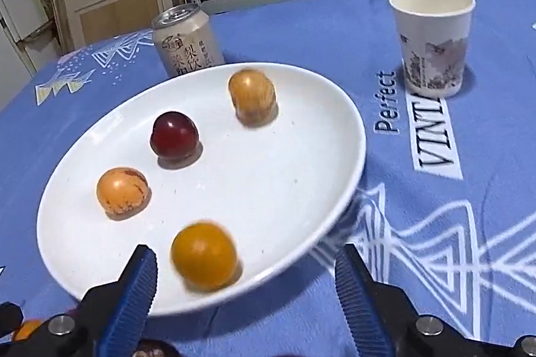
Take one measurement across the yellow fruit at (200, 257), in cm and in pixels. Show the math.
Actual span ≈ 3.4 cm
Opposite edges: (176, 270), (232, 242)
Span in pixels = √((232 − 176)² + (270 − 242)²) = 63 px
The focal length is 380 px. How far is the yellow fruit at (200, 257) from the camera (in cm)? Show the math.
Distance = focal length × actual span / span in pixels = 380 × 3.4 / 63 = 20.5 cm
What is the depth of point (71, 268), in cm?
22.5
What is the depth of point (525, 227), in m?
0.18
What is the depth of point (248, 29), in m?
0.48
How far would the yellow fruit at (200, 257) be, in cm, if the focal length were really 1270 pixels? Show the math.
Distance = focal length × actual span / span in pixels = 1270 × 3.4 / 63 = 68.5 cm
